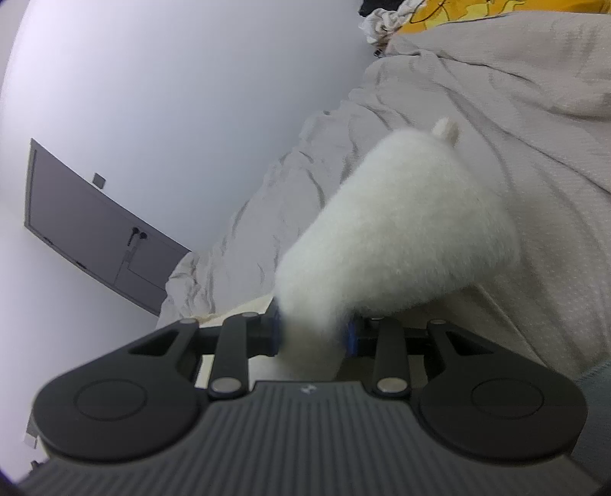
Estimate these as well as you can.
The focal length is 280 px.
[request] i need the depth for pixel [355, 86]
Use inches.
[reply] Its depth is about 42.4 inches.
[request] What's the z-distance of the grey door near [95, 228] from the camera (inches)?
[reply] 59.7 inches or so.
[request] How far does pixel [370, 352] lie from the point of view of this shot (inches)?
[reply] 3.5 inches.
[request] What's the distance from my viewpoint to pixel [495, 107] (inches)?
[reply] 10.9 inches from the camera.
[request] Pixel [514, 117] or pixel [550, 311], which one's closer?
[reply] Pixel [550, 311] is closer to the camera.
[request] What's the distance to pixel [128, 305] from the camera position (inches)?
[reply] I'd say 80.7 inches.
